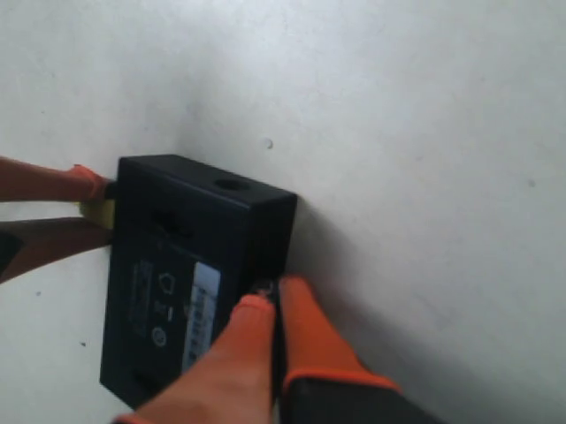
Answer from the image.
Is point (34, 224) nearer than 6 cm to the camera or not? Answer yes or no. No.
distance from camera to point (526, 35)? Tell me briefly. Maybe 9.5 cm.
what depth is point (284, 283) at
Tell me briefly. Roughly 10.9 cm.
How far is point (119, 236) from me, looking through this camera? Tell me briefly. About 13.8 cm from the camera.
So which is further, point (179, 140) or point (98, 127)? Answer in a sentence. Point (98, 127) is more distant.
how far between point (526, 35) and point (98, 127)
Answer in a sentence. It comes to 15.4 cm.
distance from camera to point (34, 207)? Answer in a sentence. I'd estimate 21.3 cm.
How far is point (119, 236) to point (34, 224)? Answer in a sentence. I get 2.9 cm.
